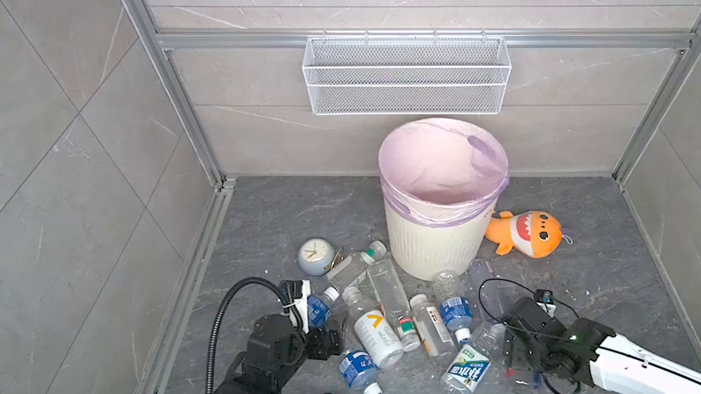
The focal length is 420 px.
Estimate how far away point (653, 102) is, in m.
1.06
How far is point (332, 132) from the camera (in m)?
1.15
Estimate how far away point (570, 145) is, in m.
1.18
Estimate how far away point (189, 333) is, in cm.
93.6
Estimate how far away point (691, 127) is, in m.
0.99
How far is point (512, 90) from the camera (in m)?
1.05
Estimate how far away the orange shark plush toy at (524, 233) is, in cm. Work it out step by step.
Opposite edges: (522, 255), (525, 211)
Physical size ≈ 10.7 cm
Size in the image = √((525 - 522)² + (255 - 211)²) = 44 px
Distance from the camera = focal length · physical size / size in the image = 420 · 10.7 / 44 = 102.1 cm
